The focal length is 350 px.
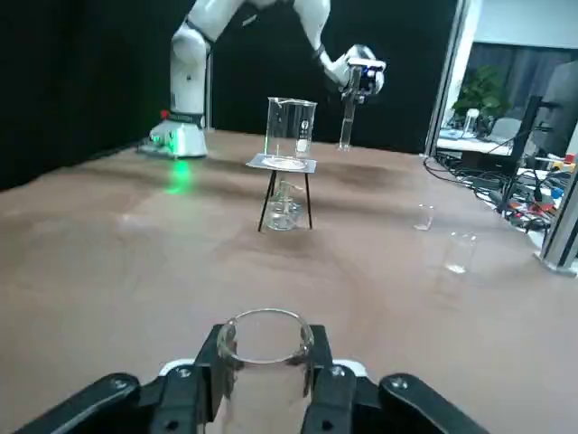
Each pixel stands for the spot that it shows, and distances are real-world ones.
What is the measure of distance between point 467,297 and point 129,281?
1.632 feet

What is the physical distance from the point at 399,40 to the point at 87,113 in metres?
1.33

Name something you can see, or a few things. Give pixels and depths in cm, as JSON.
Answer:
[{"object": "round-bodied flask", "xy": [283, 212], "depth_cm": 69.5}, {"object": "stand", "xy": [281, 163], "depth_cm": 64.6}]

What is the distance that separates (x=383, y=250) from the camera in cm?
66.2

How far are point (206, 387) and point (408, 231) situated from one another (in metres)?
0.72

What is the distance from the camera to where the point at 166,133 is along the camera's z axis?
45.91 inches

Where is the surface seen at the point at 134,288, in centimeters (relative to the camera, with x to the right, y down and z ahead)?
(-21.0, 9.4, 46.7)

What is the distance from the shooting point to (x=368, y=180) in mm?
1168

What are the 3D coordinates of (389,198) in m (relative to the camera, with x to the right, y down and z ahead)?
(0.283, -0.057, 0.997)

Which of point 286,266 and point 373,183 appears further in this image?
point 373,183

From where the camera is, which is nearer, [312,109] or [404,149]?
[312,109]

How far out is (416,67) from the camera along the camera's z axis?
1611 mm

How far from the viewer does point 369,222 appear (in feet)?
2.60

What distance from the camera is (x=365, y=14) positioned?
1.56 metres

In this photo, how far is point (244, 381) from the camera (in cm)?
12.3

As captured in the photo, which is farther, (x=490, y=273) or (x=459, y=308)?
(x=490, y=273)

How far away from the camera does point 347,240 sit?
27.18 inches

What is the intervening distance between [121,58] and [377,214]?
36.50 inches
